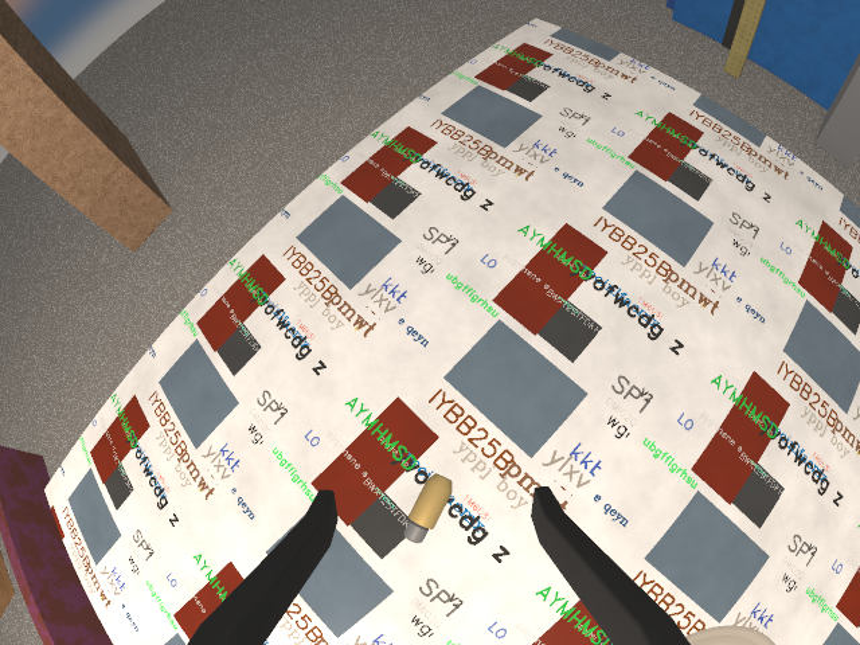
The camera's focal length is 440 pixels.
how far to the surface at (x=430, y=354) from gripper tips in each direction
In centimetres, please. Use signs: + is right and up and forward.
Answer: -0.1, 1.0, 17.5
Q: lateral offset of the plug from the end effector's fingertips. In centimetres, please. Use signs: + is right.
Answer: -0.3
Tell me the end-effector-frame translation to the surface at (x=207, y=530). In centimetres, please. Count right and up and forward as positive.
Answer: -19.2, -13.4, 11.6
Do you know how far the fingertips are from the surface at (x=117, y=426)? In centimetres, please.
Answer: 38.5
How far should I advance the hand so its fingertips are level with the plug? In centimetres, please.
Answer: 9.2
